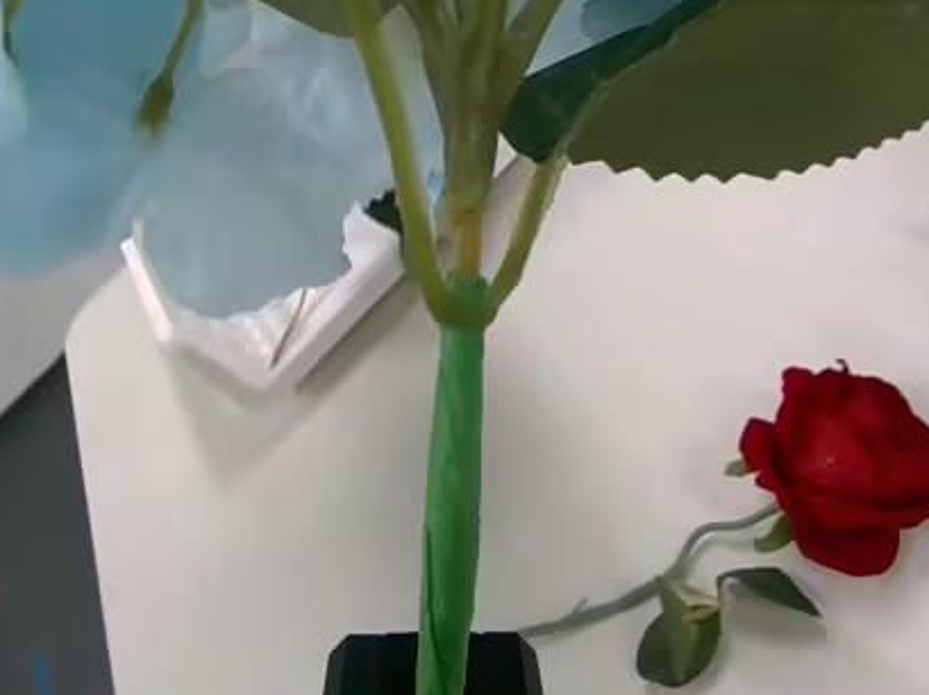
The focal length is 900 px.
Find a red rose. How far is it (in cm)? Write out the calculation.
Pixel: (846, 469)
Opposite edges: (784, 513), (910, 408)
Size in pixels = sqrt((910 - 784)**2 + (513 - 408)**2) = 164 px
Actual size ~ 7.7 cm
Depth = focal length * actual size / size in pixels = 900 * 7.7 / 164 = 42.3 cm
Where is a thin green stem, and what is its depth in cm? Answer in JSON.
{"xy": [698, 539], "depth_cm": 47.0}
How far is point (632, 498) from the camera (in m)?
0.507
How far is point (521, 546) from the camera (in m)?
0.531
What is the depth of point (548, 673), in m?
0.475
